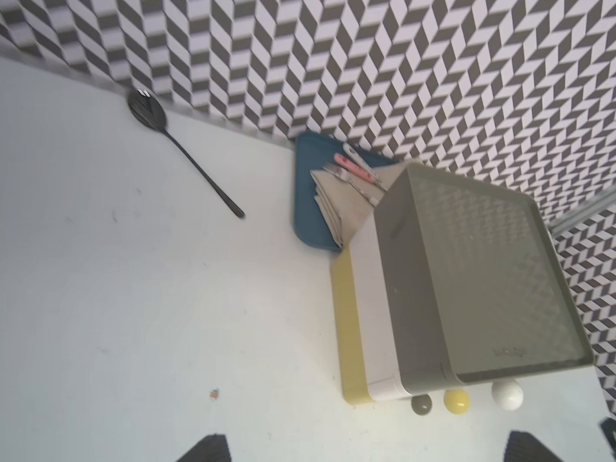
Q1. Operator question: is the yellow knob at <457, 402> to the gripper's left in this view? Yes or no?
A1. No.

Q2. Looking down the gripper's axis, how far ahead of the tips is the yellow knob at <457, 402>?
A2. Approximately 18.1 centimetres.

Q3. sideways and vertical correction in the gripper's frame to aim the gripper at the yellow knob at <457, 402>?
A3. 12.0 centimetres right; 19.0 centimetres down.

